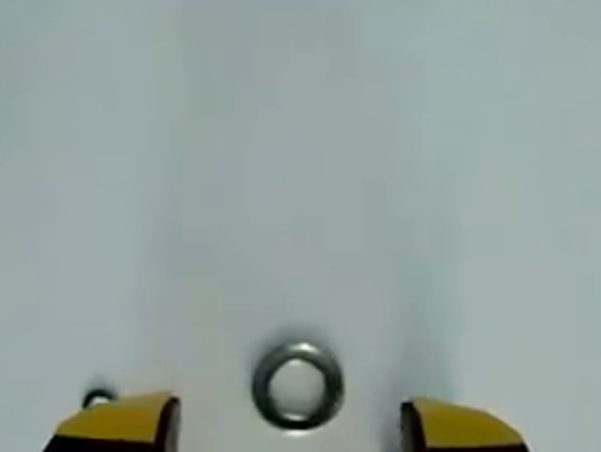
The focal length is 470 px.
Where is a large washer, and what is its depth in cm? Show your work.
Pixel: (299, 381)
Opposite edges: (253, 391), (341, 377)
Size in pixels = √((341 - 253)² + (391 - 377)²) = 89 px
True size ≈ 3.4 cm
Depth = focal length · true size / size in pixels = 470 · 3.4 / 89 = 18.0 cm
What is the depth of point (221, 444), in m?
0.165
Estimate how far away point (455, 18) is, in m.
0.221
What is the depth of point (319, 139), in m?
0.202
